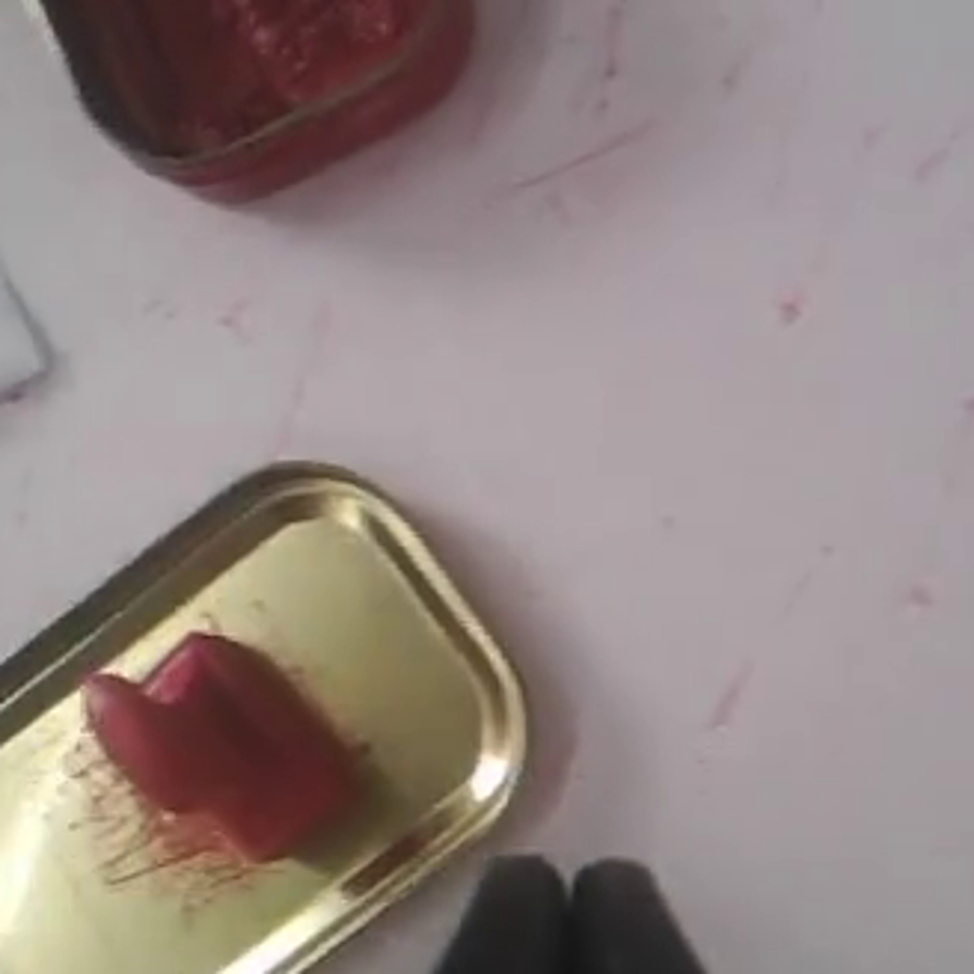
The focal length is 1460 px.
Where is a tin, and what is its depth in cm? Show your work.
Pixel: (75, 936)
Edges: (56, 625), (319, 961)
Size in pixels = sqrt((319 - 56)^2 + (961 - 625)^2) = 427 px
Physical size: about 8.7 cm
Distance = focal length * physical size / size in pixels = 1460 * 8.7 / 427 = 29.7 cm
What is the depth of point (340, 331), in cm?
30.1
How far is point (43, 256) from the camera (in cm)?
31.4
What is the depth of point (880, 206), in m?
0.28
